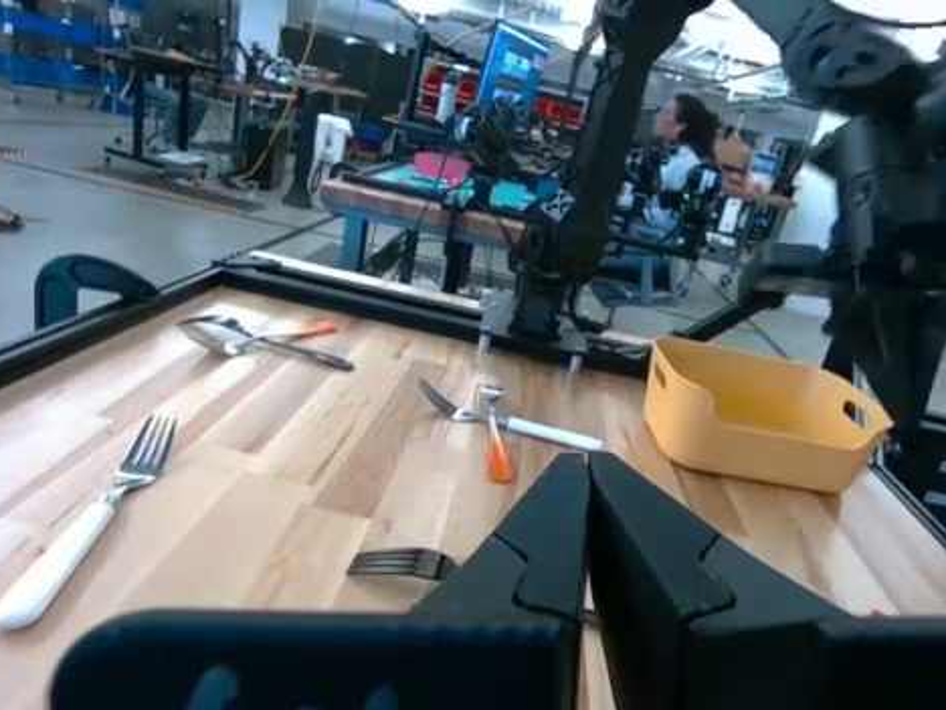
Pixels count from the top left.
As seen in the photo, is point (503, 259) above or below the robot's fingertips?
Point (503, 259) appears above the robot's fingertips in the photo.

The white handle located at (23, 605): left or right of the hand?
My answer: left.

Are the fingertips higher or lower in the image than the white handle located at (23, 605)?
The fingertips are higher in the image.

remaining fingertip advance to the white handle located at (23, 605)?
Approximately 5.3 in.

